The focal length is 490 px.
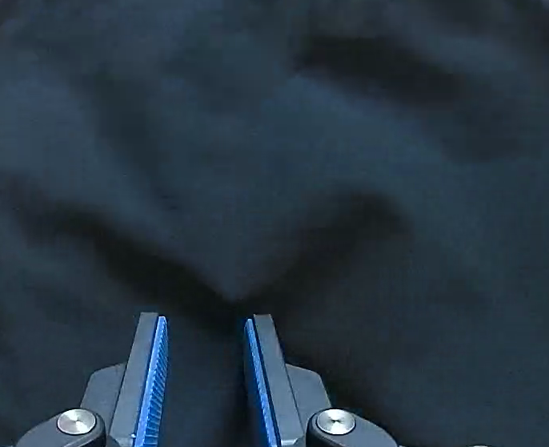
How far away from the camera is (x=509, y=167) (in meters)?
0.146

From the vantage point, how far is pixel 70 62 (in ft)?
0.577

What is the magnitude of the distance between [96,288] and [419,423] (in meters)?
0.103

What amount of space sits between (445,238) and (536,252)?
32 millimetres

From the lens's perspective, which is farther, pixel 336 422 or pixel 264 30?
pixel 264 30

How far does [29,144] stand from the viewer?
0.540ft

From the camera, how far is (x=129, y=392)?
0.089 meters

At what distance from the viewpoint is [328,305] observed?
13.7 centimetres

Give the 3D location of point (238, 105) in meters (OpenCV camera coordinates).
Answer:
(-0.011, -0.038, 0.160)

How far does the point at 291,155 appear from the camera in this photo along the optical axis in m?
0.150

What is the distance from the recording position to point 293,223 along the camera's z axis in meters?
0.142

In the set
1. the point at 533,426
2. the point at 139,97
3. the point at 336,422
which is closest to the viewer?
the point at 336,422

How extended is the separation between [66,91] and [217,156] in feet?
0.224

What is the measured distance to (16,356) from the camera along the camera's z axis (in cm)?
14.1

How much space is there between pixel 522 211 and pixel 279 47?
98 millimetres

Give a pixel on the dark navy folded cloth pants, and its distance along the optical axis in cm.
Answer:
(290, 161), 14.9 cm

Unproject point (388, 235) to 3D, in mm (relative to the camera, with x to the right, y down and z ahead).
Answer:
(32, 4, 139)

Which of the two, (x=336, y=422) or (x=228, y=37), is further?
(x=228, y=37)
